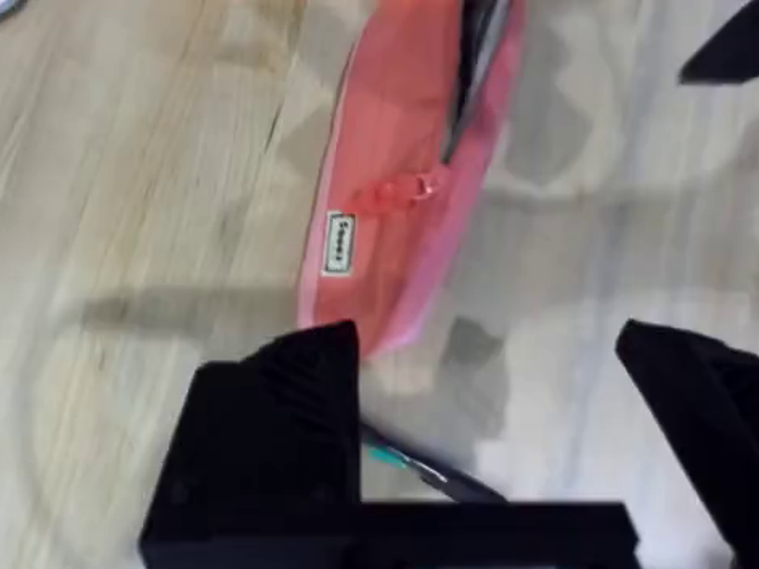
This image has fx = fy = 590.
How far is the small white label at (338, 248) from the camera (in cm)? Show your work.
Physical span ≈ 3.4 cm
Endpoints: (336, 275), (342, 214)
Apparent span = sqrt((342 - 336)^2 + (275 - 214)^2) = 61 px
Distance from the camera = focal length * physical span / apparent span = 590 * 3.4 / 61 = 32.9 cm
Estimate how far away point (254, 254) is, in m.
0.360
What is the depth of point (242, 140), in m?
0.365
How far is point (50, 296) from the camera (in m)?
0.339
